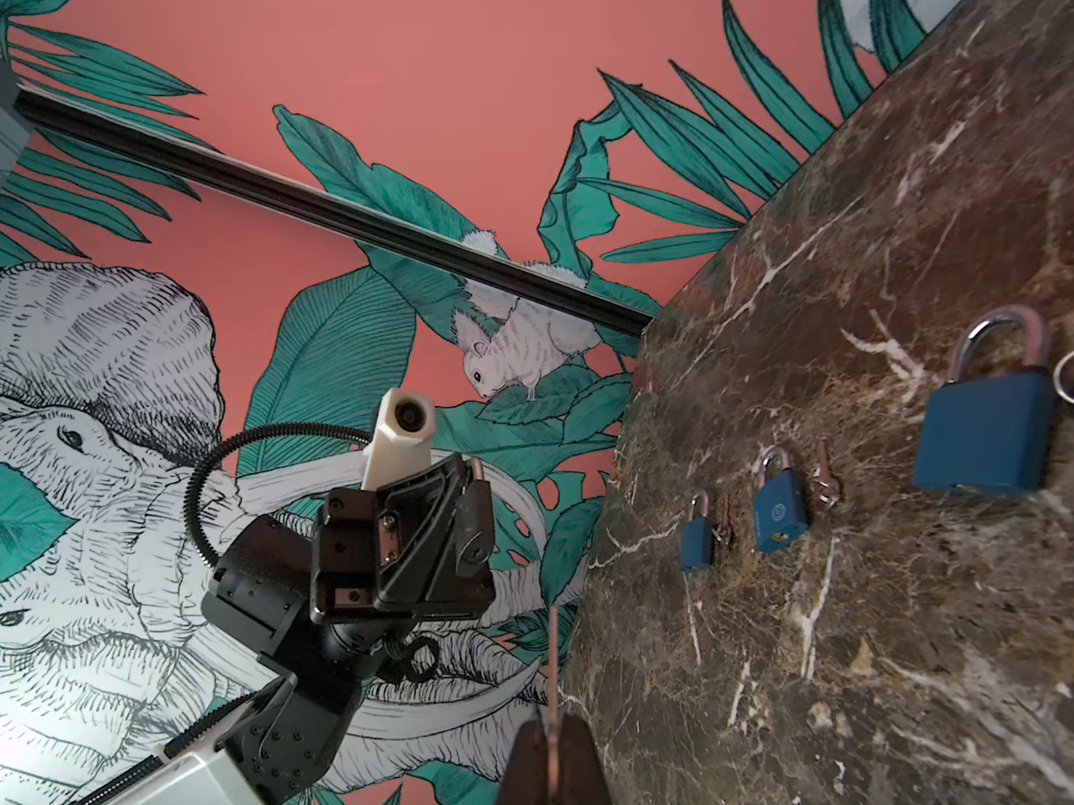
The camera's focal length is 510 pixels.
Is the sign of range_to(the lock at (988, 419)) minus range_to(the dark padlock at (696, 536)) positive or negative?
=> Negative
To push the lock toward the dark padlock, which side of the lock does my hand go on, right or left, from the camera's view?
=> Right
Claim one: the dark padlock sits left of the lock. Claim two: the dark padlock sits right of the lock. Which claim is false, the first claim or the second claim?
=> The second claim
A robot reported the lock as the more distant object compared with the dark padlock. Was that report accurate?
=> No
